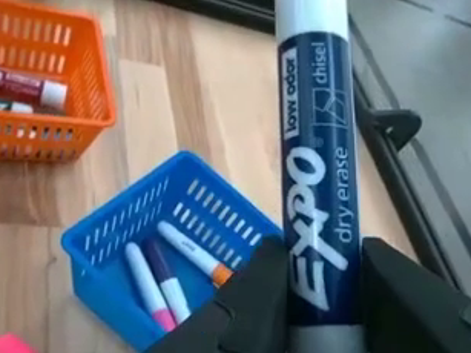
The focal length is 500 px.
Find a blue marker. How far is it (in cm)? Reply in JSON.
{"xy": [321, 217], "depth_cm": 9.7}
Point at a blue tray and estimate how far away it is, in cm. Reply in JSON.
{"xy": [184, 195], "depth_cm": 34.6}
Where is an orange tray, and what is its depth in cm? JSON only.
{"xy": [37, 40], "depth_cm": 36.9}
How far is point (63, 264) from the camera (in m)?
0.306
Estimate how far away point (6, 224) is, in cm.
30.5
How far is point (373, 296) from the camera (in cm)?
9.1
